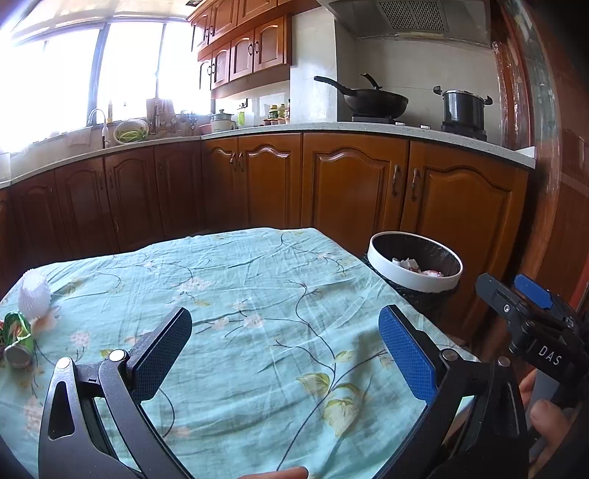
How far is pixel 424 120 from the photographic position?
0.946 m

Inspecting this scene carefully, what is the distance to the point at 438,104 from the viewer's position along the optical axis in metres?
0.845

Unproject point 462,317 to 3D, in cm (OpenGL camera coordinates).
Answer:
(69.5, -29.3, -64.2)

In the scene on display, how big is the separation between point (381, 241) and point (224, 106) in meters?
2.246

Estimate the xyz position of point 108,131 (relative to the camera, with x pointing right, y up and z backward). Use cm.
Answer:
(-134.8, 85.2, -120.2)

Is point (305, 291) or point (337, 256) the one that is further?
point (337, 256)

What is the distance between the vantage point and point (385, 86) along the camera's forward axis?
101.0 cm

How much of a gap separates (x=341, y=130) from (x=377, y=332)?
76.0 cm

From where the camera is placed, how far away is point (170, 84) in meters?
1.633

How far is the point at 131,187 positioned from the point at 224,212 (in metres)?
0.660

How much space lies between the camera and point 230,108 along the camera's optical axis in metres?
1.938

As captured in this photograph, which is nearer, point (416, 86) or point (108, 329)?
point (108, 329)

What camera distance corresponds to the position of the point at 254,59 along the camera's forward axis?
121.4 centimetres

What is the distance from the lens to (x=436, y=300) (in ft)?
0.975

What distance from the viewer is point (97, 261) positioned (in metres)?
0.381

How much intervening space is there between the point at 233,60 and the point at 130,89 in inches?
39.16

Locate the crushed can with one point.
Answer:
(16, 341)

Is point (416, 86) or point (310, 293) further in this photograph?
point (416, 86)

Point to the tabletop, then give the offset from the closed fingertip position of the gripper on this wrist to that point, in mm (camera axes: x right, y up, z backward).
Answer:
(257,294), offset (-36, -42, -192)
